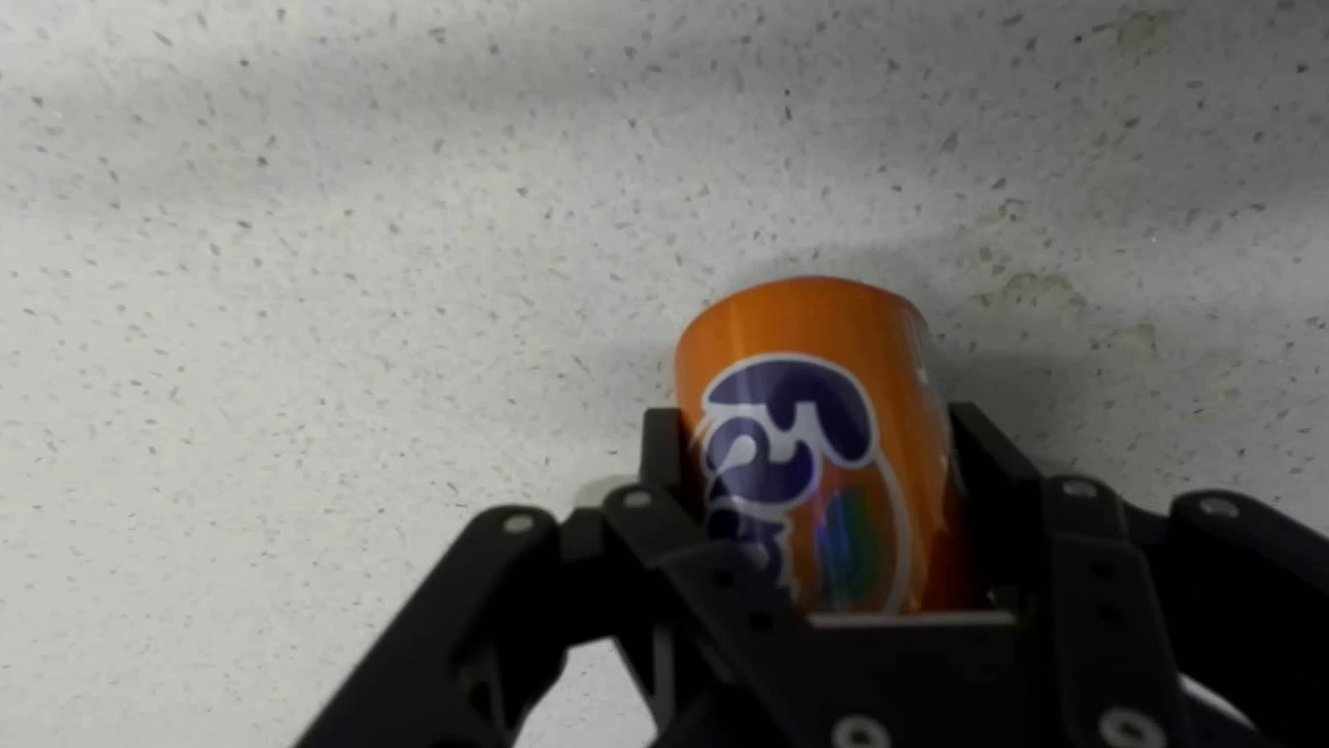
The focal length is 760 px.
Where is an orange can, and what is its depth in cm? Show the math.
Pixel: (810, 401)
Endpoints: (694, 473), (949, 432)
Size in the image = √((949 − 694)² + (473 − 432)²) = 258 px
Physical size ≈ 4.9 cm
Depth = focal length × physical size / size in the image = 760 × 4.9 / 258 = 14.4 cm
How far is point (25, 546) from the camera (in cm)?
28.5
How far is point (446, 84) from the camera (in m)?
0.17
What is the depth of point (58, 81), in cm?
17.5
